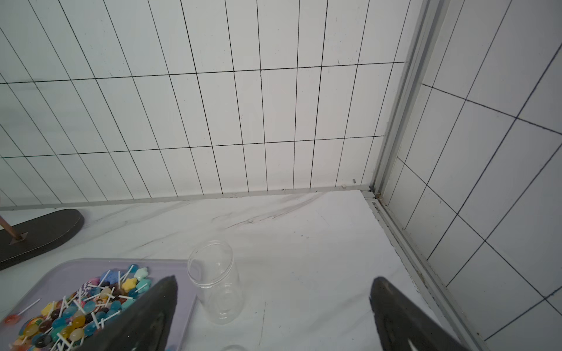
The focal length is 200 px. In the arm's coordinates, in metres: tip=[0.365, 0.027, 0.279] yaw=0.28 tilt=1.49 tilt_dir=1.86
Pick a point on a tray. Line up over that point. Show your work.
Tray: pixel (170, 270)
Going straight down, the gripper lands: below the image
Gap right in the image ≈ -0.217 m
Gap up in the image ≈ 0.185 m
Image right, in the arm's axes = (cos(yaw), sin(yaw)) = (cos(0.28), sin(0.28)) = (0.961, 0.276)
Image up, in the arm's axes = (-sin(yaw), cos(yaw)) = (-0.276, 0.961)
Move = gap right × image right + gap up × image up = -0.217 × (0.961, 0.276) + 0.185 × (-0.276, 0.961) = (-0.260, 0.118) m
Goal = tip + move = (0.365, 0.027) + (-0.260, 0.118) = (0.105, 0.145) m
Distance to move = √((-0.260)² + 0.118²) = 0.286 m
Lined up before moving (within 0.02 m)? 0.286 ≥ 0.02, so no
